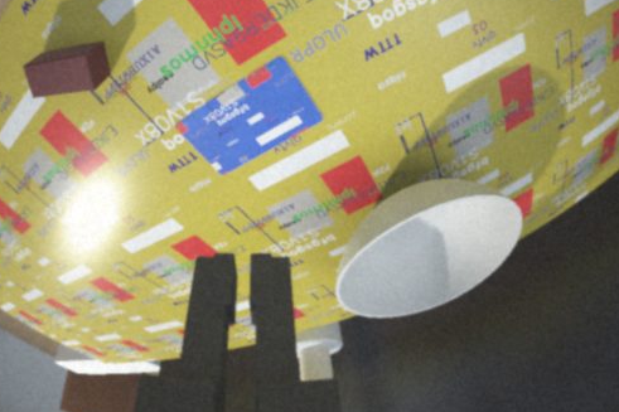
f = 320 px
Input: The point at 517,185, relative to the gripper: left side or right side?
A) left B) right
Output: B
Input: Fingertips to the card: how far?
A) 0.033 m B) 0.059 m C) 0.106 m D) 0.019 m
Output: C
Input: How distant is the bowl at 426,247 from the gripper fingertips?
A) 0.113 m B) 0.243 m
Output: B
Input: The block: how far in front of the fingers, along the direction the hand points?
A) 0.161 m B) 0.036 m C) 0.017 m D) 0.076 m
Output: D
